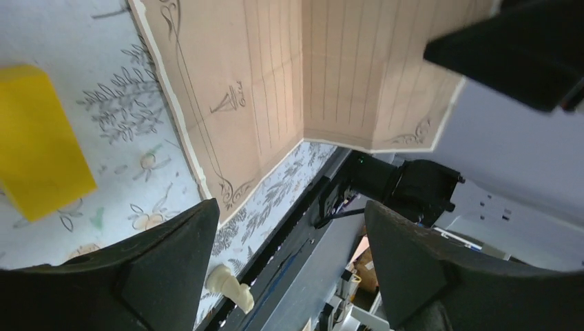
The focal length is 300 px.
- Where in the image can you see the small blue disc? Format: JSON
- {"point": null}
- What is the Euclidean distance from the gripper fingertips to the yellow block, in inches? Format: JSON
- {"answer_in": 4.0}
